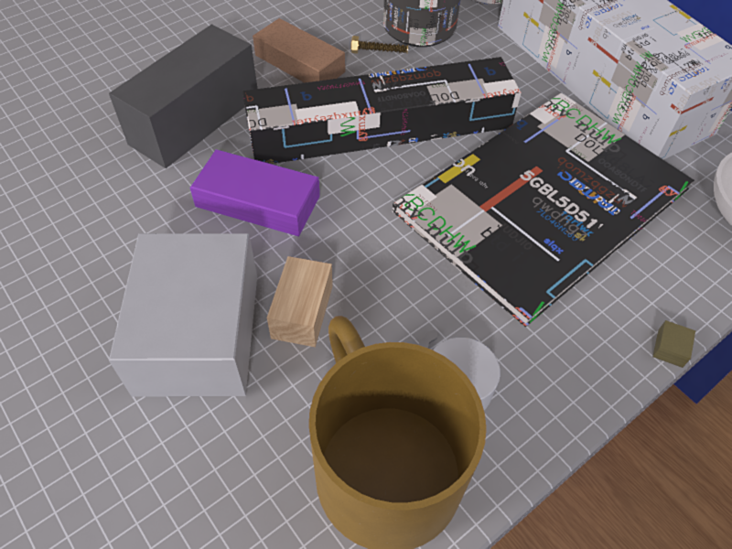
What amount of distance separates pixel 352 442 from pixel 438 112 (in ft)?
0.833

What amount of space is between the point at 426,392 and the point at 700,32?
1.150ft

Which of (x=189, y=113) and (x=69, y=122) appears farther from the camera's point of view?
(x=69, y=122)

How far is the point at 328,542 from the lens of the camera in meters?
0.343

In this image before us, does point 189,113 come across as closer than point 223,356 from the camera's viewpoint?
No

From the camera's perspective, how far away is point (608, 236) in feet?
1.479

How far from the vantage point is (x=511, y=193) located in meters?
0.472

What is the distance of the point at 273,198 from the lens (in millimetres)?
449

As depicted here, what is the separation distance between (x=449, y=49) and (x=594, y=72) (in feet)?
0.420

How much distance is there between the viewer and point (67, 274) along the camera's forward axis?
43.6cm

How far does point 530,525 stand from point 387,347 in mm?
968

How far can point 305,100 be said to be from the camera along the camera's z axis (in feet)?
1.590

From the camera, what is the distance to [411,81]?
499 millimetres

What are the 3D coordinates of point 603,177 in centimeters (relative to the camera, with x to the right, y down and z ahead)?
(17.3, -7.1, 48.3)

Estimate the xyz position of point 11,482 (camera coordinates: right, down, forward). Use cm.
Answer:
(-19.1, 11.2, 35.8)

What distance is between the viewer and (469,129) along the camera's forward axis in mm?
514

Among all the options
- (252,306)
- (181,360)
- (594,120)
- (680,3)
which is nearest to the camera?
(181,360)
